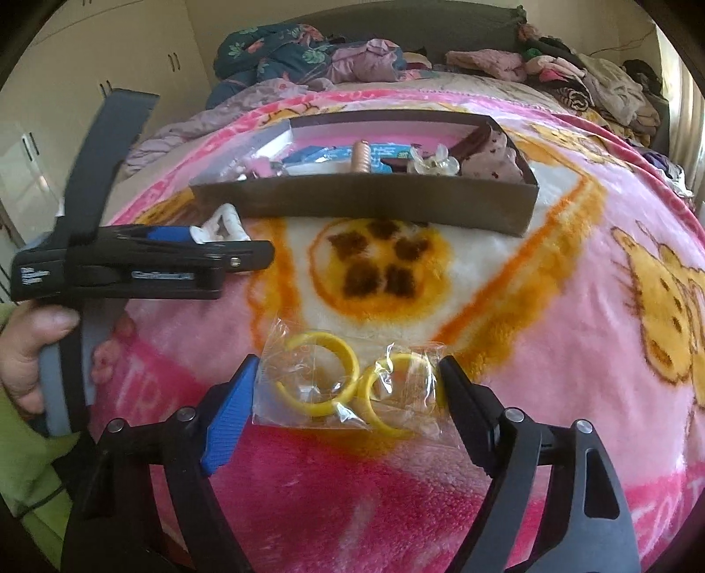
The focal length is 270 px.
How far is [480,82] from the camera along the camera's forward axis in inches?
32.97

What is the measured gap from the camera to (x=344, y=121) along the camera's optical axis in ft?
1.123

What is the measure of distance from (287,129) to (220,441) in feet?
1.380

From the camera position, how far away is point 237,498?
0.307 ft

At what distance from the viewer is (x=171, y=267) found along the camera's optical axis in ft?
0.346

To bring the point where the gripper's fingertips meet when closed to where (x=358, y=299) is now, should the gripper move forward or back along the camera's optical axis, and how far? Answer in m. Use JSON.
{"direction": "forward", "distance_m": 0.027}

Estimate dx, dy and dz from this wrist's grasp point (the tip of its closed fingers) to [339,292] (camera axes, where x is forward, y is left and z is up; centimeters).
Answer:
(3.2, 0.7, 3.5)

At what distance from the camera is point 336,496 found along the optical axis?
90 millimetres

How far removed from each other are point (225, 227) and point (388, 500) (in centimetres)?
19.5

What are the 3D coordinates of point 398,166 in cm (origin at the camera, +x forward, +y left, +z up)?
(19.6, -3.8, 9.7)

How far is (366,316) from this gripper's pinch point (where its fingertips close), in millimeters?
31

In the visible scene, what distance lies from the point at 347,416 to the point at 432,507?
0.055 metres

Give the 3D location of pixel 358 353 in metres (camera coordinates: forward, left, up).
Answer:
(0.115, -0.003, -0.028)

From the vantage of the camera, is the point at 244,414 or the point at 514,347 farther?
the point at 514,347

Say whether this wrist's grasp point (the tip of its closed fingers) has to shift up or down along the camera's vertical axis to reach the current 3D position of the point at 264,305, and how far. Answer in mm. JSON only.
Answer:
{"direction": "up", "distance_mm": 27}

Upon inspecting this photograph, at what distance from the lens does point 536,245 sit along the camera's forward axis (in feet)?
0.514

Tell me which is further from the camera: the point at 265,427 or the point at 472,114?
the point at 472,114

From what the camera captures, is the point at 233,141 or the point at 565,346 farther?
the point at 233,141

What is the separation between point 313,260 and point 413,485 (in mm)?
144

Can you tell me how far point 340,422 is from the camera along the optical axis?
0.318 feet

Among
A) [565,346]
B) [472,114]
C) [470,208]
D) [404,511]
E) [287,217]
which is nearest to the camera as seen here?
[404,511]

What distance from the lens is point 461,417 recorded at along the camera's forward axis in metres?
0.082

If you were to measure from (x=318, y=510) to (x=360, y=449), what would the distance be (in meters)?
0.035

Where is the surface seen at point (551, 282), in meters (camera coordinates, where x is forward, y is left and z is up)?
(0.135, -0.125, 0.004)

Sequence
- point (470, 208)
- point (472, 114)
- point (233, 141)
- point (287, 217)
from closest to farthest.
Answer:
point (470, 208), point (287, 217), point (472, 114), point (233, 141)

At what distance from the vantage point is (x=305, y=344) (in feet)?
0.382

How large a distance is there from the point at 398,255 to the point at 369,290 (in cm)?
3.1
